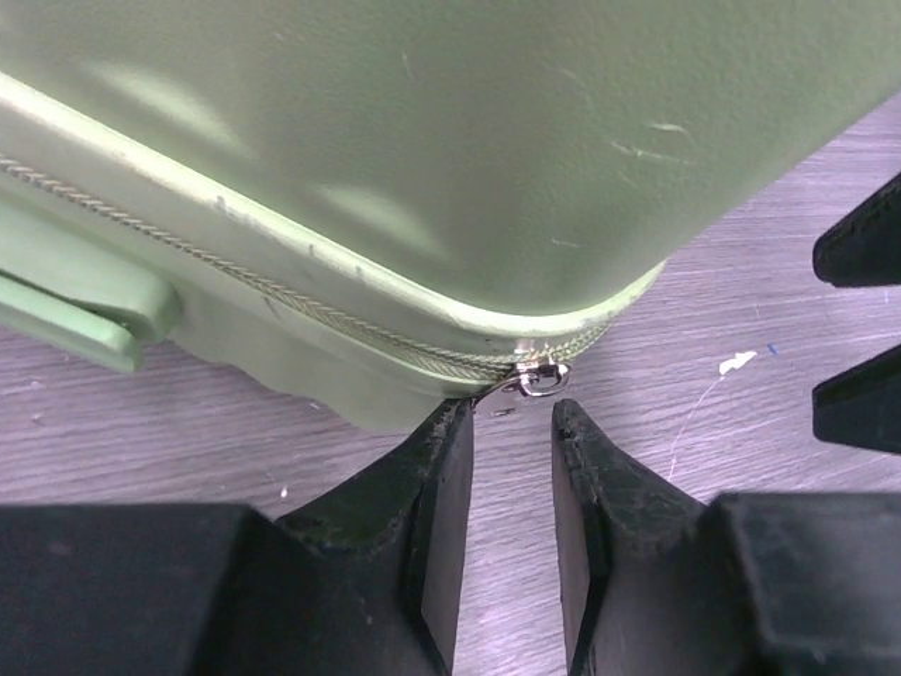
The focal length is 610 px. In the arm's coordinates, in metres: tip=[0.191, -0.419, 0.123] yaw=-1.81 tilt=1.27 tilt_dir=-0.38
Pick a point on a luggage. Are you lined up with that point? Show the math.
Luggage: pixel (363, 193)
Where the gripper would land if lowered vertically: (508, 414)
Error right in the image ≈ -0.048 m
Error up in the image ≈ 0.015 m
Image right, in the arm's axes = (cos(yaw), sin(yaw)) = (cos(-1.81), sin(-1.81)) = (-0.237, -0.972)
Image up, in the arm's axes = (-sin(yaw), cos(yaw)) = (0.972, -0.237)
Move = error right × image right + error up × image up = -0.048 × (-0.237, -0.972) + 0.015 × (0.972, -0.237) = (0.026, 0.043) m
New position = tip + move = (0.191, -0.419) + (0.026, 0.043) = (0.217, -0.376) m
Length of the move = √(0.026² + 0.043²) = 0.050 m
Lined up (within 0.02 m)? 0.050 ≥ 0.02, so no
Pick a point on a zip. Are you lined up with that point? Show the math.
Zip: pixel (492, 369)
Where the gripper would land if lowered vertically: (508, 414)
Error right in the image ≈ -0.015 m
Error up in the image ≈ 0.002 m
Image right, in the arm's axes = (cos(yaw), sin(yaw)) = (cos(-1.81), sin(-1.81)) = (-0.237, -0.972)
Image up, in the arm's axes = (-sin(yaw), cos(yaw)) = (0.972, -0.237)
Move = error right × image right + error up × image up = -0.015 × (-0.237, -0.972) + 0.002 × (0.972, -0.237) = (0.005, 0.014) m
New position = tip + move = (0.191, -0.419) + (0.005, 0.014) = (0.196, -0.405) m
Length of the move = √(0.005² + 0.014²) = 0.015 m
Lined up (within 0.02 m)? 0.015 < 0.02, so yes
